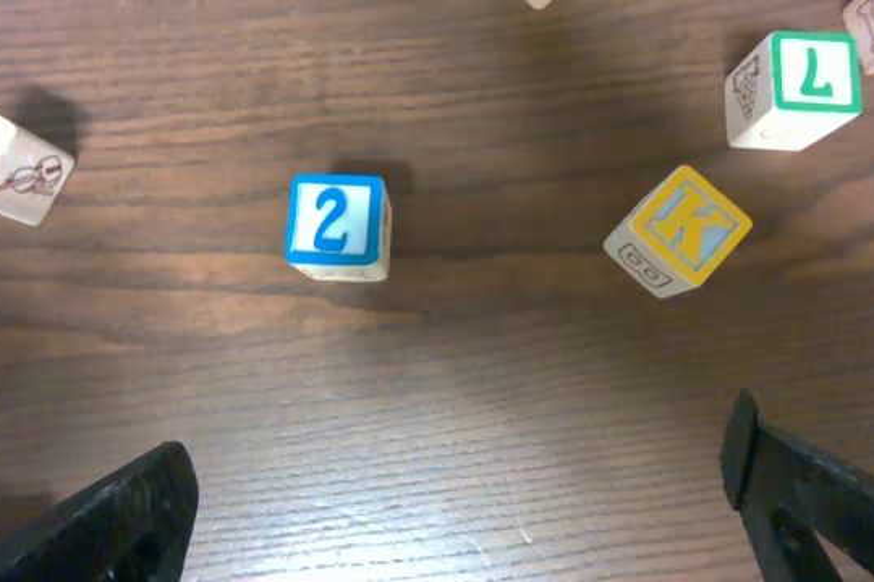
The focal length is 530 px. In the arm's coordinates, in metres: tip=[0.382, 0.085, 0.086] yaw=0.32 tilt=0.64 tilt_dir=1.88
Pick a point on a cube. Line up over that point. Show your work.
Cube: at (4, 172)
Going straight down, the gripper lands at: (448, 441)
Offset right in the picture ≈ -0.149 m
Offset up in the picture ≈ 0.087 m
Picture right, in the arm's axes = (cos(yaw), sin(yaw)) = (cos(0.32), sin(0.32)) = (0.949, 0.315)
Picture up, in the arm's axes = (-sin(yaw), cos(yaw)) = (-0.315, 0.949)
Move = offset right * picture right + offset up * picture up = -0.149 * (0.949, 0.315) + 0.087 * (-0.315, 0.949) = (-0.169, 0.036) m
Goal = tip + move = (0.382, 0.085) + (-0.169, 0.036) = (0.213, 0.121) m
Distance to move = sqrt((-0.169)^2 + 0.036^2) = 0.173 m
Lined up to begin with (within 0.02 m)? 0.173 >= 0.02, so no
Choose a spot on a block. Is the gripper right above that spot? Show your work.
Block: at (683, 228)
Going straight down, the gripper lands at: (448, 441)
Offset right in the picture ≈ 0.075 m
Offset up in the picture ≈ 0.068 m
Picture right, in the arm's axes = (cos(yaw), sin(yaw)) = (cos(0.32), sin(0.32)) = (0.949, 0.315)
Picture up, in the arm's axes = (-sin(yaw), cos(yaw)) = (-0.315, 0.949)
Move = offset right * picture right + offset up * picture up = 0.075 * (0.949, 0.315) + 0.068 * (-0.315, 0.949) = (0.050, 0.088) m
Goal = tip + move = (0.382, 0.085) + (0.050, 0.088) = (0.432, 0.173) m
Distance to move = sqrt(0.050^2 + 0.088^2) = 0.101 m
Lined up (within 0.02 m)? 0.101 >= 0.02, so no
